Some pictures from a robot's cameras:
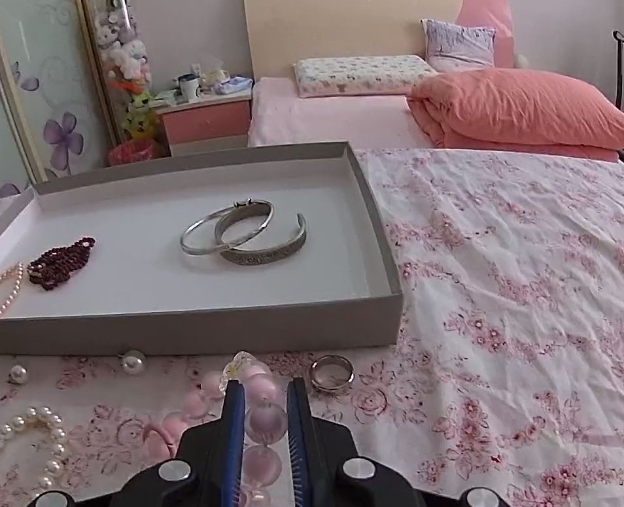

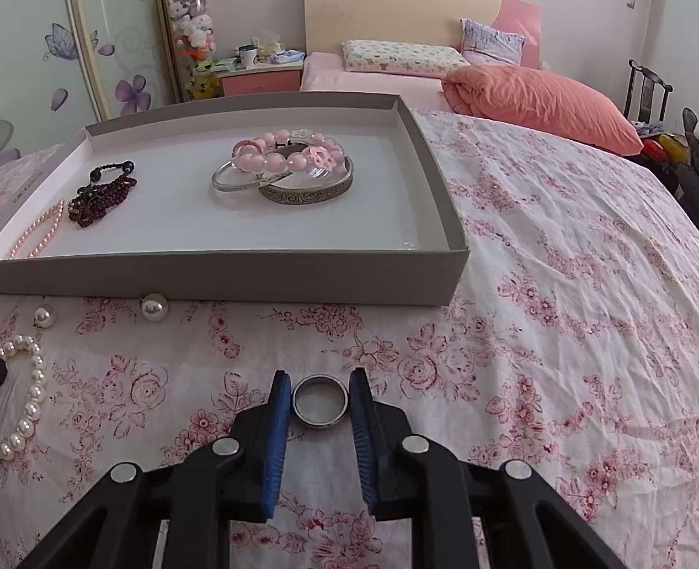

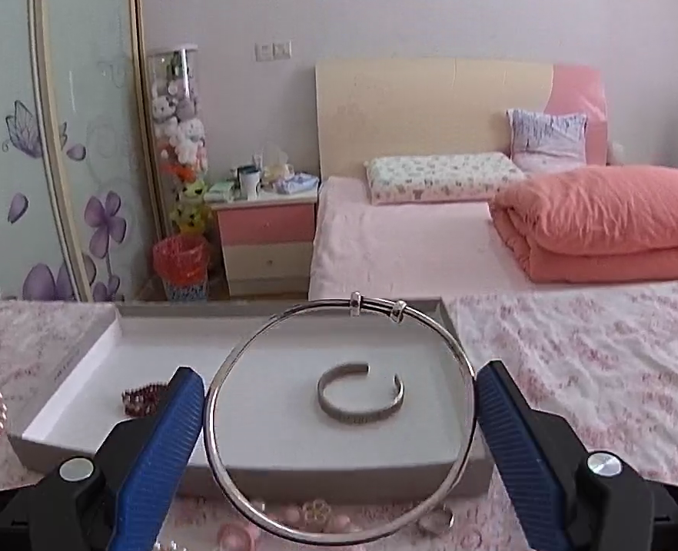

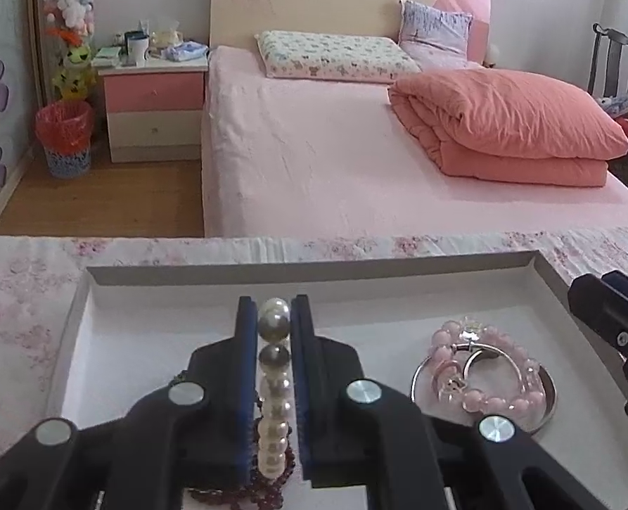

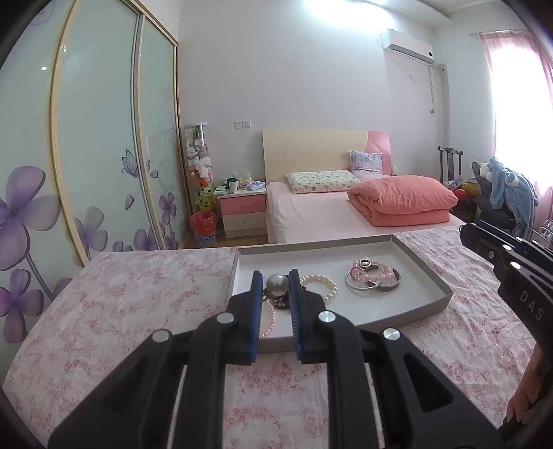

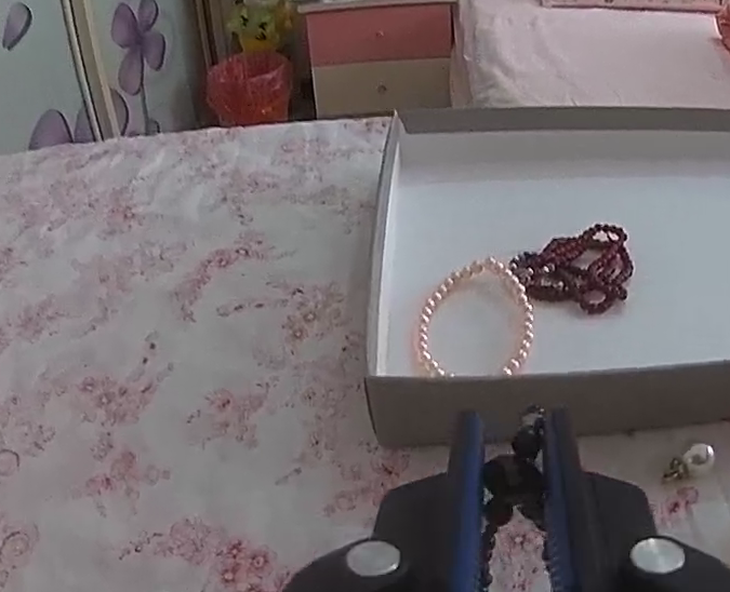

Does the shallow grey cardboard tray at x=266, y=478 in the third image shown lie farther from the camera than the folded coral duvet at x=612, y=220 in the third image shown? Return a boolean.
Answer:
false
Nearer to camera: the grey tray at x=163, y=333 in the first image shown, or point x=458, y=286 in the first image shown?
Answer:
the grey tray at x=163, y=333 in the first image shown
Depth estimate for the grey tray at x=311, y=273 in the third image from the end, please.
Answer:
approximately 27.1 centimetres
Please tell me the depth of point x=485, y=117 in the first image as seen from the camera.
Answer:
approximately 99.2 centimetres
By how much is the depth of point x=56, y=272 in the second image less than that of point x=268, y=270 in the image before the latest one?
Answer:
24.9 centimetres
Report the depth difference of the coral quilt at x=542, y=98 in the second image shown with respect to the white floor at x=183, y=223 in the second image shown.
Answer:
approximately 64.7 centimetres
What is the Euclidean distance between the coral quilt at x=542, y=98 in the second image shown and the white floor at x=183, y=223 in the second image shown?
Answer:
approximately 111.6 centimetres
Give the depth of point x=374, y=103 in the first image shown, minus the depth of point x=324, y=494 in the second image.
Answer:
144.9 centimetres
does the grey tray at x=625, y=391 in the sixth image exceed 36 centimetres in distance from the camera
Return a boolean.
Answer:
false
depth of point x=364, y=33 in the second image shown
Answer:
approximately 159.2 centimetres
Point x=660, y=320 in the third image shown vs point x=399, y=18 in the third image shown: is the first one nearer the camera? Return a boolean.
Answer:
true
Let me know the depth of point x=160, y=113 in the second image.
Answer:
approximately 26.0 centimetres
